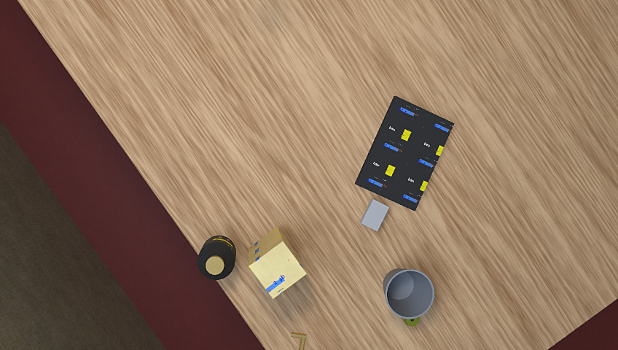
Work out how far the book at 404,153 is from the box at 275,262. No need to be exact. approx 0.4 m
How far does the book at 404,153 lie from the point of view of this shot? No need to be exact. 1.3 m or so.
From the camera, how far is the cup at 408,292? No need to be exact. Approximately 1.3 m.
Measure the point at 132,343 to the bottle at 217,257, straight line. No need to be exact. About 0.7 m apart.
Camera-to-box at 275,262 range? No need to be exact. The depth is 1.1 m.
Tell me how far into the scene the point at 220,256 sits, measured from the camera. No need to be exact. 1.1 m.
